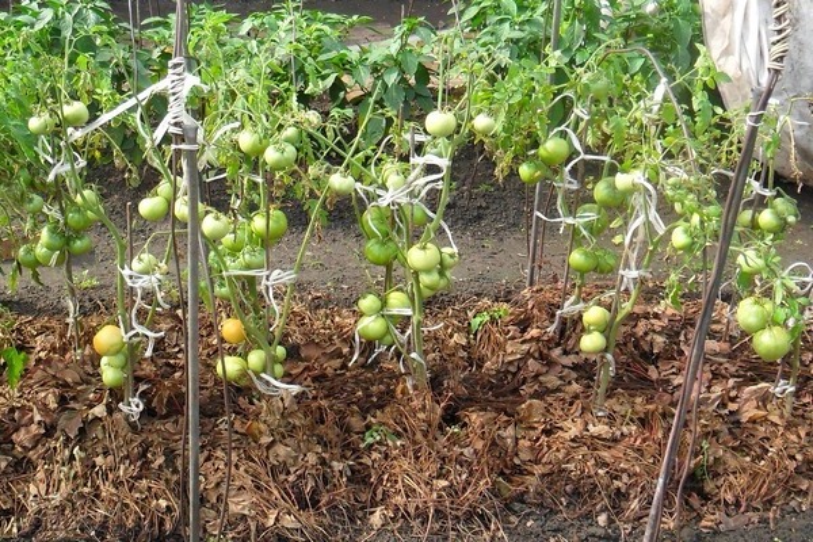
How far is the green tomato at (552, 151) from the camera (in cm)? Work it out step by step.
Edges: (542, 163), (566, 139)
Physical size ≈ 8.1 cm
Apparent size = √((566 - 542)² + (163 - 139)²) = 34 px
Focal length ≈ 940 px
Distance = focal length · physical size / apparent size = 940 · 8.1 / 34 = 223.9 cm
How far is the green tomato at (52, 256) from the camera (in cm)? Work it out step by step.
Edges: (34, 249), (65, 261)
Physical size ≈ 8.2 cm
Apparent size = √((65 - 34)² + (261 - 249)²) = 33 px
Distance = focal length · physical size / apparent size = 940 · 8.2 / 33 = 233.6 cm
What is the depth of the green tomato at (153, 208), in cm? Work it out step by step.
Edges: (137, 208), (169, 208)
Physical size ≈ 6.9 cm
Apparent size = 169 - 137 = 32 px
Distance = focal length · physical size / apparent size = 940 · 6.9 / 32 = 202.7 cm
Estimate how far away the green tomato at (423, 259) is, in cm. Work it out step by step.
Edges: (406, 257), (440, 257)
Physical size ≈ 8.2 cm
Apparent size = 440 - 406 = 34 px
Distance = focal length · physical size / apparent size = 940 · 8.2 / 34 = 226.7 cm
